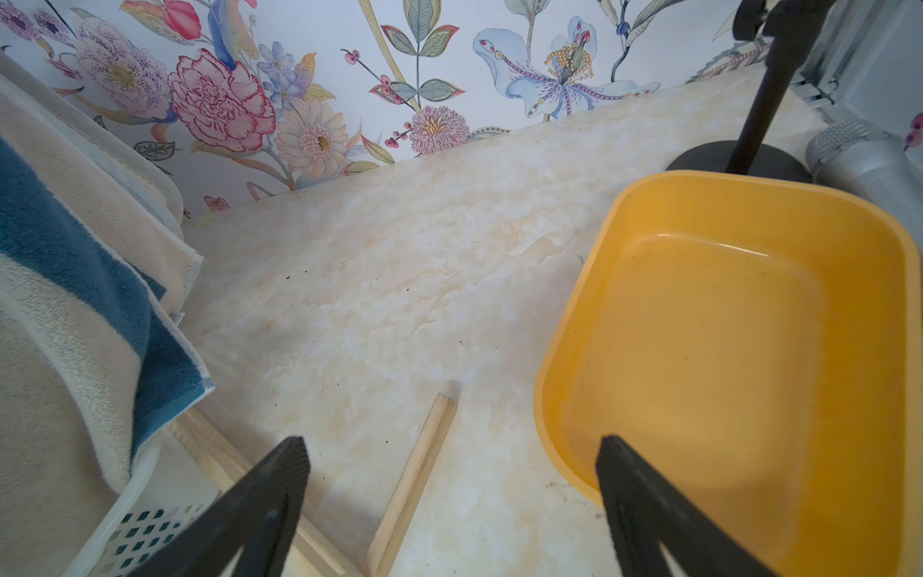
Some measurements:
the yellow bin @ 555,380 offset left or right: right 0.07 meters
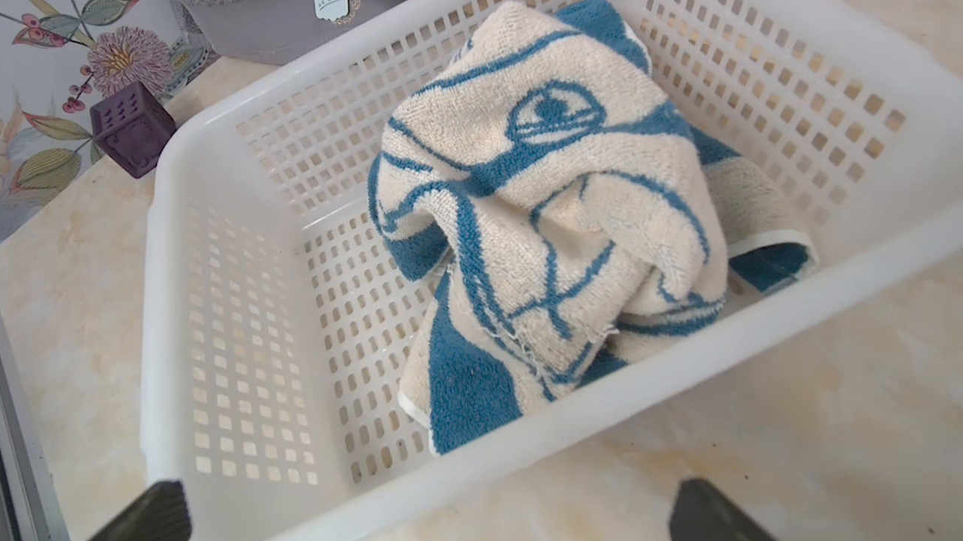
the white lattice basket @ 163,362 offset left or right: left 0.12 meters
